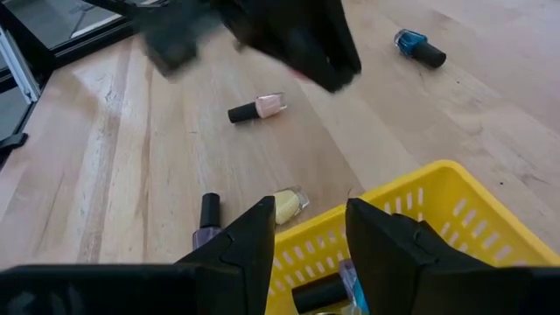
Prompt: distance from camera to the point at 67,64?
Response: 57.6 cm

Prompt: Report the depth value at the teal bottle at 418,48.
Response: 28.3 cm

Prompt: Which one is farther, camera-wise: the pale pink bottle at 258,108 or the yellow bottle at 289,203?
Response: The pale pink bottle

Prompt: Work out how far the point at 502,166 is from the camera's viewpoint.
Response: 19.8 cm

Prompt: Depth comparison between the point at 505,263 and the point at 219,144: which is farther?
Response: The point at 219,144

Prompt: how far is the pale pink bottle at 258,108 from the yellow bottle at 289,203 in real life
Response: 11.9 cm

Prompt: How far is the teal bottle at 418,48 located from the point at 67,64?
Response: 65.5 cm

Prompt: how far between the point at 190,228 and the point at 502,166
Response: 24.4 cm

